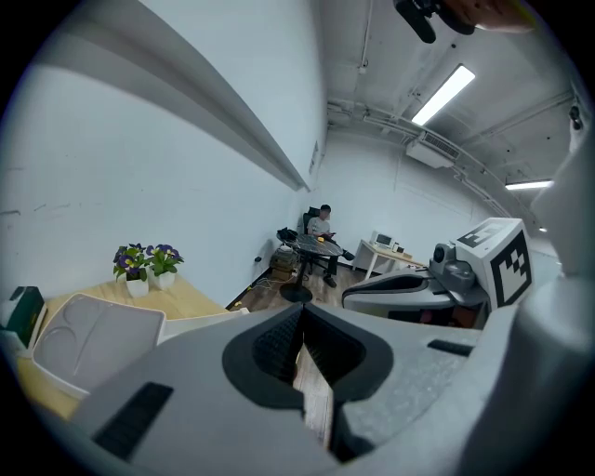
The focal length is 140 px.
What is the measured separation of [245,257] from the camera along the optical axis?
4.107 feet

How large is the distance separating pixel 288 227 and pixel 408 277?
2.25 m

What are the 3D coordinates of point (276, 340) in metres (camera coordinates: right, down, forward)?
(-0.013, 0.060, 0.068)

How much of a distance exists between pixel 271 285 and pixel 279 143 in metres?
1.53

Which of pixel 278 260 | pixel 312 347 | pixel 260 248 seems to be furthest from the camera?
pixel 278 260

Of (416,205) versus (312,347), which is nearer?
(312,347)

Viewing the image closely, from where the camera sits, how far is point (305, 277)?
2132 millimetres

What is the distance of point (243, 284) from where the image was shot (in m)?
1.31

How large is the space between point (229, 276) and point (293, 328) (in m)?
1.14

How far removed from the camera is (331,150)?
8.907ft

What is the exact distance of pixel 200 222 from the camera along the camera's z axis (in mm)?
643

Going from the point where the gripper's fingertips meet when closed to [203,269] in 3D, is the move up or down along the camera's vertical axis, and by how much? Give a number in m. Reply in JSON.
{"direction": "down", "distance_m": 0.151}

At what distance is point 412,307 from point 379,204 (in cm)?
315.1

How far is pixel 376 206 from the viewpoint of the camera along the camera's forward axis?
271.0cm

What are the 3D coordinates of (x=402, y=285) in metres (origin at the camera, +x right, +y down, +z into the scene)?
(0.127, 0.063, 0.146)

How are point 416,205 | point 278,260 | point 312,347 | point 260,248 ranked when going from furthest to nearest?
point 416,205 > point 278,260 > point 260,248 > point 312,347

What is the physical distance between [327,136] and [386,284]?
3.43 m

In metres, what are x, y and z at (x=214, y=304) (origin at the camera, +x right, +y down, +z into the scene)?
(-0.268, 0.218, 0.376)

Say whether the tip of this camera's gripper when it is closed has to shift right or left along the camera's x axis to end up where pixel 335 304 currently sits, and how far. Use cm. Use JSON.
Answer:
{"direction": "right", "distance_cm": 44.6}

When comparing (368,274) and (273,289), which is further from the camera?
(368,274)

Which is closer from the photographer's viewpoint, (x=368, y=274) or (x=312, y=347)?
(x=312, y=347)

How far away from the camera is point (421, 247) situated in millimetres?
2628

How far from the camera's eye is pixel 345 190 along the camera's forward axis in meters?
2.78

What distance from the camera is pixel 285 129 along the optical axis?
90.0 centimetres

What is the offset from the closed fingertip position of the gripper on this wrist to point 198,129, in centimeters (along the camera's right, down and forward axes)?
(-44.5, -51.3, 33.1)

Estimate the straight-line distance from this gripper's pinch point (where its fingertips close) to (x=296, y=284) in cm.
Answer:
163.6

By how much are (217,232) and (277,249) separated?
135.3 cm
